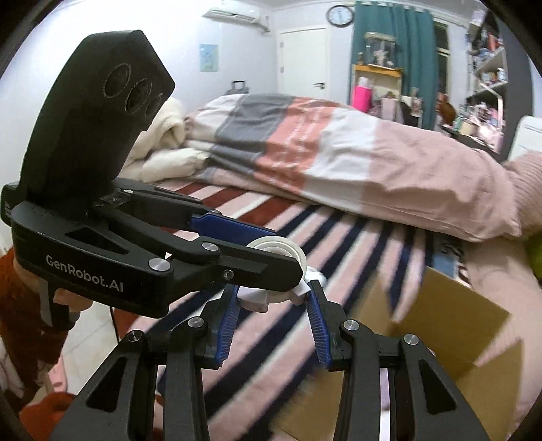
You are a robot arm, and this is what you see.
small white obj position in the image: (x=257, y=300)
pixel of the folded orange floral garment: Not in frame.
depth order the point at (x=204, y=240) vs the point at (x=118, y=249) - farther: The point at (x=204, y=240).
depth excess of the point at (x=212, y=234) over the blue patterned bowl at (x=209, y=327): Not in the image.
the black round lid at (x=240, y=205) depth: No black round lid in this image.
